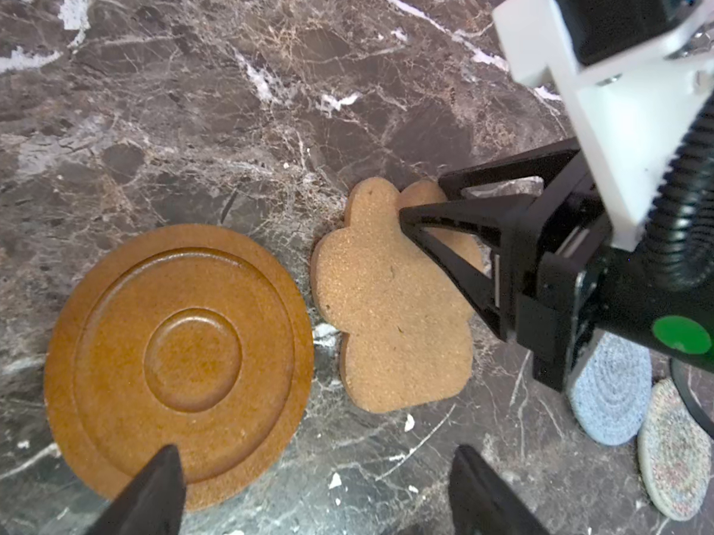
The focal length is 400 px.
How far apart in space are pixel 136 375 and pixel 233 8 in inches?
6.80

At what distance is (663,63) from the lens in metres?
0.12

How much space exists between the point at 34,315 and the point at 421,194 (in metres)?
0.20

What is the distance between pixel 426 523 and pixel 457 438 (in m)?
0.05

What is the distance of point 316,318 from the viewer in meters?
0.21

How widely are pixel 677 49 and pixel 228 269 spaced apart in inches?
6.68

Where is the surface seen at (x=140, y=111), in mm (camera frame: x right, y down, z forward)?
(-99, -66, 168)

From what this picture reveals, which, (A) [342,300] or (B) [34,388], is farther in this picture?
(A) [342,300]

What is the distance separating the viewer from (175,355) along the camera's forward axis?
16.5 cm

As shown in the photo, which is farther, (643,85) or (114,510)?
(643,85)

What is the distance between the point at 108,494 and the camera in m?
0.14

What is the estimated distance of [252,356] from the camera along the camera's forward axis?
0.18 meters

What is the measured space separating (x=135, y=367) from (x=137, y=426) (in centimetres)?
2.1

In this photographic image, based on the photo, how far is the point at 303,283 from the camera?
0.677 ft

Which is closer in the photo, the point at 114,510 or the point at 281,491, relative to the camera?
the point at 114,510

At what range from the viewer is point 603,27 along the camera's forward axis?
0.12 metres

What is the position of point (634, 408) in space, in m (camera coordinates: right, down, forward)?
(0.216, 0.102, 0.350)

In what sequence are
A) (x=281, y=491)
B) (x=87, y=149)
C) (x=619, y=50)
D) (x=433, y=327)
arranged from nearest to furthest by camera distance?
(x=619, y=50) → (x=87, y=149) → (x=281, y=491) → (x=433, y=327)

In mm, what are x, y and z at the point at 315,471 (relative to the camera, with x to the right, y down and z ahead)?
(-22, 93, 203)

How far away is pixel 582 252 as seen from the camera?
0.468ft

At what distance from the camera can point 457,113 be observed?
27.7cm

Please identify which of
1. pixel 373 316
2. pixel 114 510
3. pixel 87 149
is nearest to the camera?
pixel 114 510

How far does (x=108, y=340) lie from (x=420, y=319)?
0.16 m
